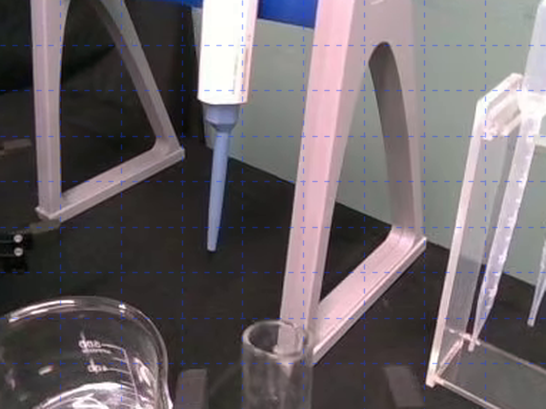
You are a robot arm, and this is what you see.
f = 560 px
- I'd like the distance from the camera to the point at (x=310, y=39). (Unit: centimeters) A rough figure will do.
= 87
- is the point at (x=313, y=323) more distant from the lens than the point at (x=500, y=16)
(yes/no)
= No.
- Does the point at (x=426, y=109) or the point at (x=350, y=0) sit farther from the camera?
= point at (x=426, y=109)
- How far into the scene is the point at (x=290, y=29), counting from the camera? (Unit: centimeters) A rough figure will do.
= 88
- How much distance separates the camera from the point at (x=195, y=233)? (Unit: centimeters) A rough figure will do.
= 52
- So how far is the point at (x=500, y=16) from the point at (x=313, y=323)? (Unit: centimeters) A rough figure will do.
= 48
